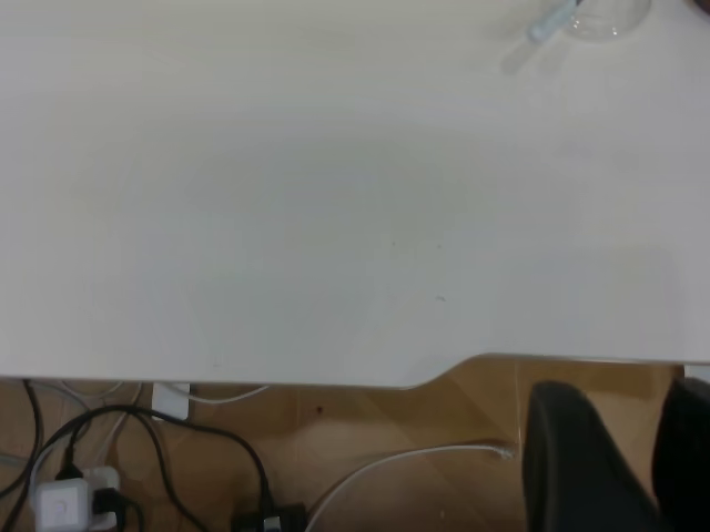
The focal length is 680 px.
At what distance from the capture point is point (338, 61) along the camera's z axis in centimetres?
48.5

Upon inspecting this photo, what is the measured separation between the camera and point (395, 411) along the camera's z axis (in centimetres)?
128.9

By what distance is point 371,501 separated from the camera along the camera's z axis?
1.252m

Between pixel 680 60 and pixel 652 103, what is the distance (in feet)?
0.147

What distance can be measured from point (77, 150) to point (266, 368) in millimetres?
191

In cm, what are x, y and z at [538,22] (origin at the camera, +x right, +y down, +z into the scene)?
(13.1, -18.7, 50.8)

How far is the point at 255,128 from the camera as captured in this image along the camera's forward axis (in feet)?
1.531

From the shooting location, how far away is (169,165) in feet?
1.490

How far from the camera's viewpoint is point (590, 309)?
1.514ft

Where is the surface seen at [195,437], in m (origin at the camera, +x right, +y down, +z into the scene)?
(-0.305, 0.300, 1.253)

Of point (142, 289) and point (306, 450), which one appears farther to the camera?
point (306, 450)

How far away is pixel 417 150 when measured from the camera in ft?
1.560

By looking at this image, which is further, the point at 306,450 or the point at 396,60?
the point at 306,450

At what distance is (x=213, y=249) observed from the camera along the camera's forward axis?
44.4cm

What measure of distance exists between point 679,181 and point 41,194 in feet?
1.431

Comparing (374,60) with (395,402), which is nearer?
(374,60)

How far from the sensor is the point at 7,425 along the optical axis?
1238 mm

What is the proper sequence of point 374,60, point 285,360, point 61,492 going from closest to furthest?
point 285,360 → point 374,60 → point 61,492

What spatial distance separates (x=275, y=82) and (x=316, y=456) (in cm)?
91.8

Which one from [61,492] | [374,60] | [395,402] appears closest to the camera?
[374,60]

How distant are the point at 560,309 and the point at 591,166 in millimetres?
108

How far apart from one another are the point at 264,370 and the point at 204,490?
89.9 cm

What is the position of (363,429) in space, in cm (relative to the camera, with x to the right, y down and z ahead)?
(0.2, 29.3, 127.8)
